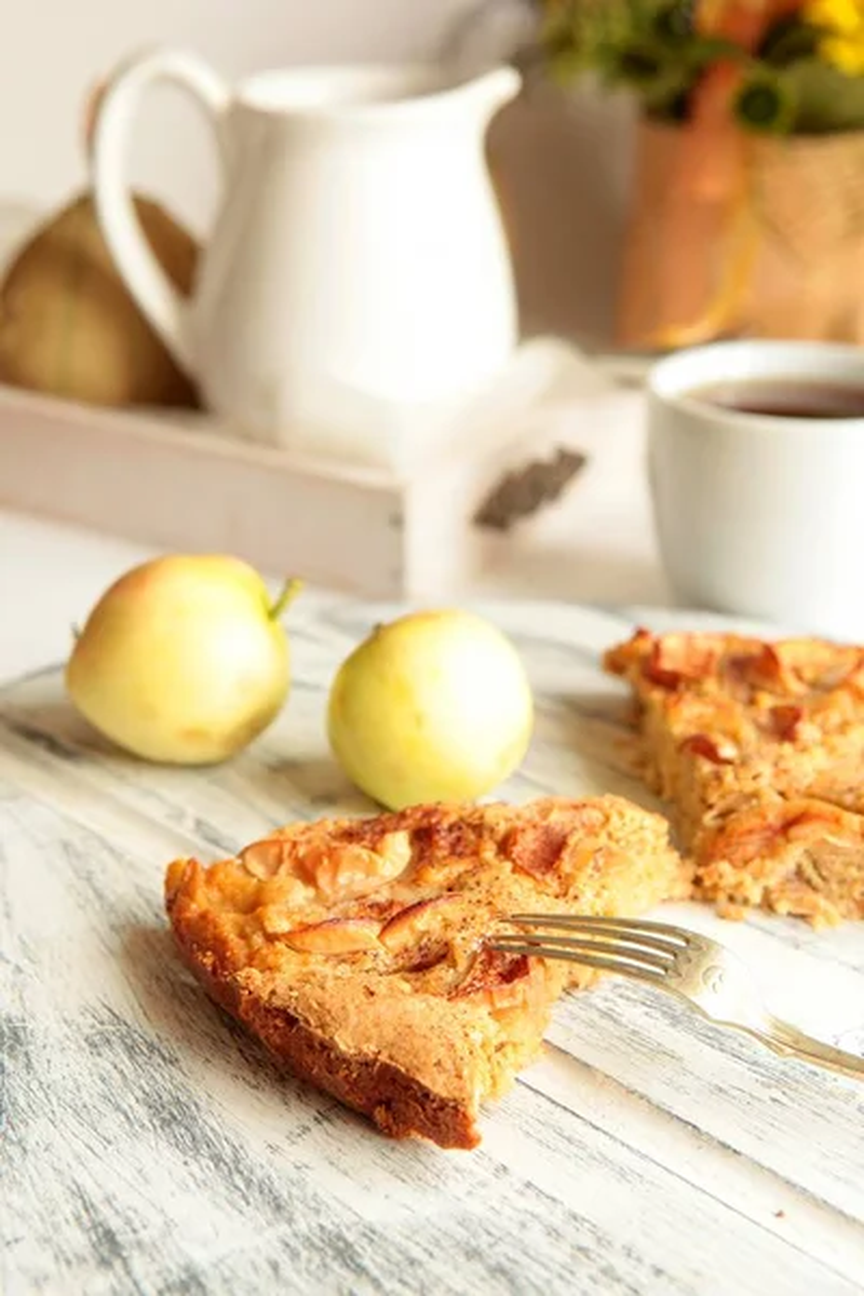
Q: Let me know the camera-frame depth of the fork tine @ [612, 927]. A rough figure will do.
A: 64 centimeters
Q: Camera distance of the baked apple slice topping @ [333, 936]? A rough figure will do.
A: 64 centimeters
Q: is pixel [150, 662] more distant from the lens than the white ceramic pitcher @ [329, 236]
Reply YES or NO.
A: NO
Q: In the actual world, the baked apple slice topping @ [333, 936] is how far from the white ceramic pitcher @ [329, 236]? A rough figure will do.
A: 30 centimeters
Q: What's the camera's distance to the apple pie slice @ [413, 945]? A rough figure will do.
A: 64 centimeters
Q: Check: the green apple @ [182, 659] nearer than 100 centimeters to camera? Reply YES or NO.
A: YES
